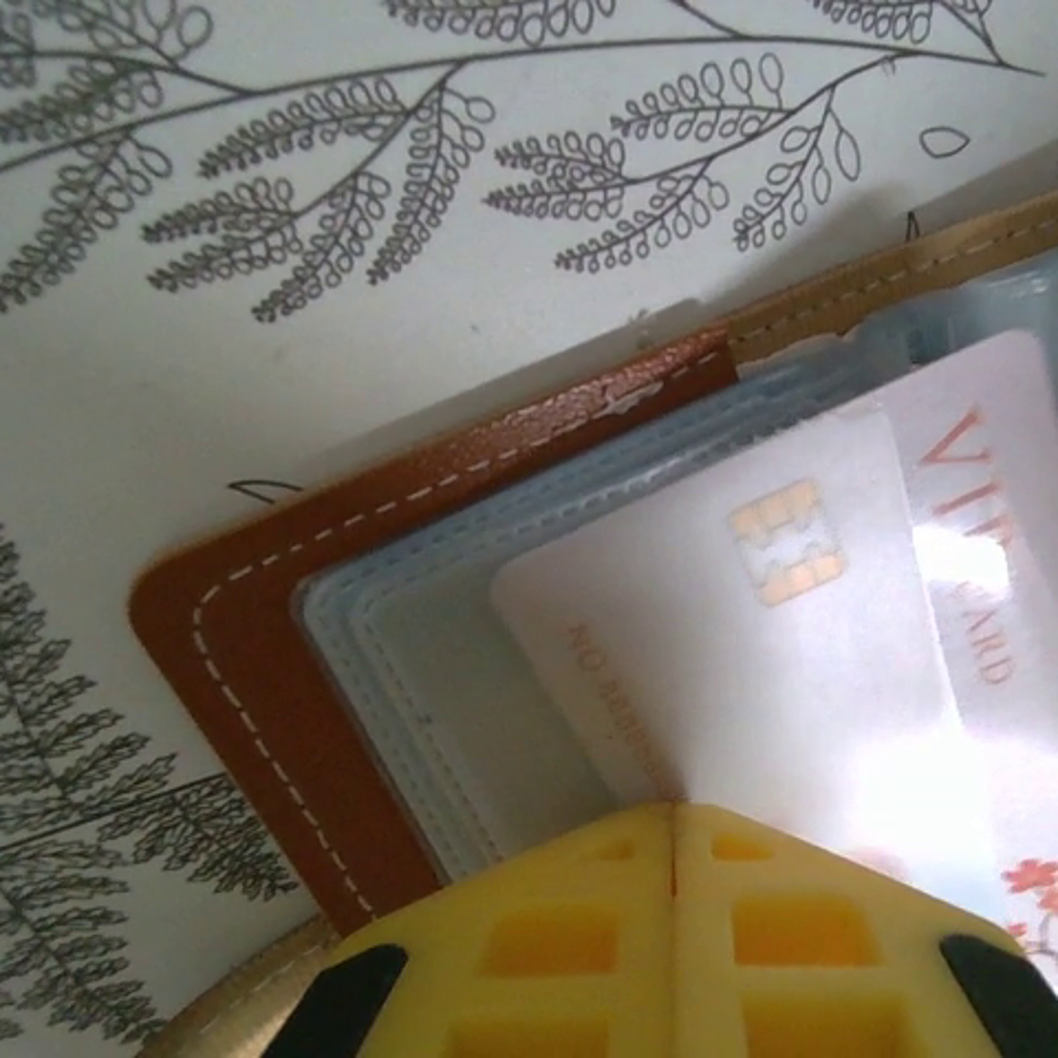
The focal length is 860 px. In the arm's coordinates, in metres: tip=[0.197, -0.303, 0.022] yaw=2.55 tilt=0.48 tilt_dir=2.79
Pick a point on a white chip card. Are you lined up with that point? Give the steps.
White chip card: pixel (693, 638)
Where the gripper would land: (636, 798)
Gap right in the picture ~ 0.001 m
Gap up in the picture ~ 0.025 m
Picture right, in the arm's axes = (cos(yaw), sin(yaw)) = (cos(2.55), sin(2.55)) = (-0.830, 0.558)
Picture up, in the arm's axes = (-sin(yaw), cos(yaw)) = (-0.558, -0.830)
Move = gap right * picture right + gap up * picture up = 0.001 * (-0.830, 0.558) + 0.025 * (-0.558, -0.830) = (-0.015, -0.020) m
New position = tip + move = (0.197, -0.303) + (-0.015, -0.020) = (0.182, -0.323) m
Distance to move = sqrt((-0.015)**2 + (-0.020)**2) = 0.025 m
Lined up (within 0.02 m)? 0.025 >= 0.02, so no
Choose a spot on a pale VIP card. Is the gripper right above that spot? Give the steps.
Pale VIP card: pixel (999, 552)
Where the gripper would land: (636, 798)
Gap right in the picture ~ 0.032 m
Gap up in the picture ~ 0.031 m
Picture right, in the arm's axes = (cos(yaw), sin(yaw)) = (cos(2.55), sin(2.55)) = (-0.830, 0.558)
Picture up, in the arm's axes = (-sin(yaw), cos(yaw)) = (-0.558, -0.830)
Move = gap right * picture right + gap up * picture up = 0.032 * (-0.830, 0.558) + 0.031 * (-0.558, -0.830) = (-0.044, -0.008) m
New position = tip + move = (0.197, -0.303) + (-0.044, -0.008) = (0.153, -0.311) m
Distance to move = sqrt((-0.044)**2 + (-0.008)**2) = 0.045 m
Lined up (within 0.02 m)? 0.045 >= 0.02, so no
